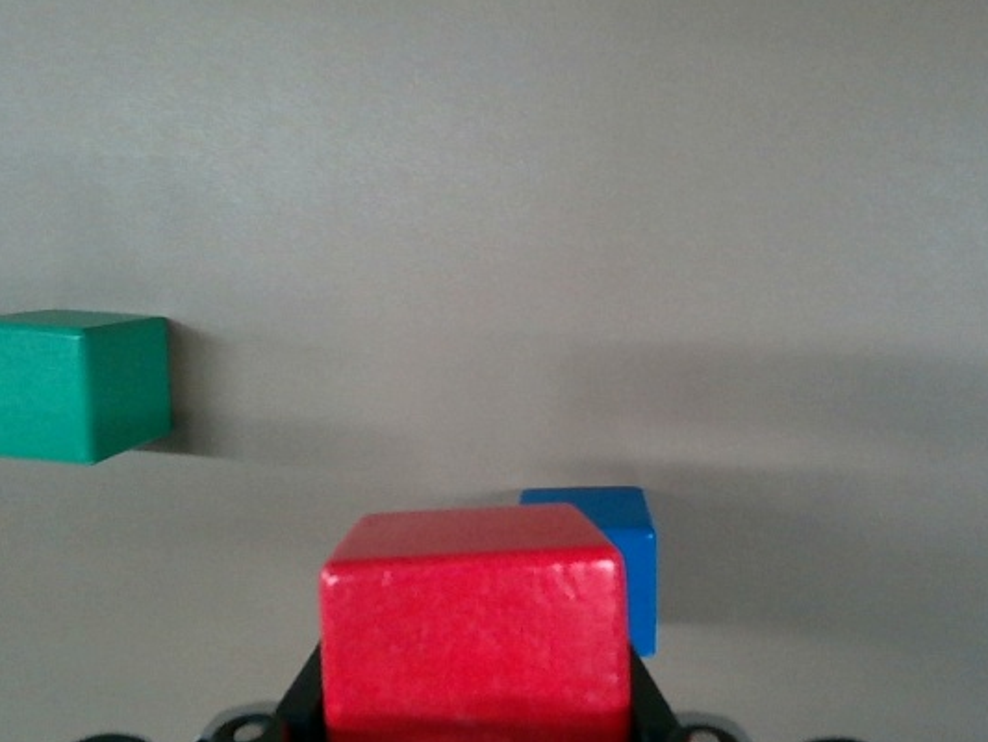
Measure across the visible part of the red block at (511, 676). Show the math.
Physical span ~ 5.1 cm
Edge pixels: (325, 686), (627, 670)
Span in the image = sqrt((627 - 325)**2 + (686 - 670)**2) = 302 px
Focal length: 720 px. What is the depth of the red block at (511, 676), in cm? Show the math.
Depth = focal length * physical span / span in the image = 720 * 5.1 / 302 = 12.2 cm
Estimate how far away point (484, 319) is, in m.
0.281
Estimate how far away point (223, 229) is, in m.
0.280
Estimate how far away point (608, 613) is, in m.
0.122
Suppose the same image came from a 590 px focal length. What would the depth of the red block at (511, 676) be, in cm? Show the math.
Depth = focal length * physical span / span in the image = 590 * 5.1 / 302 = 10.0 cm
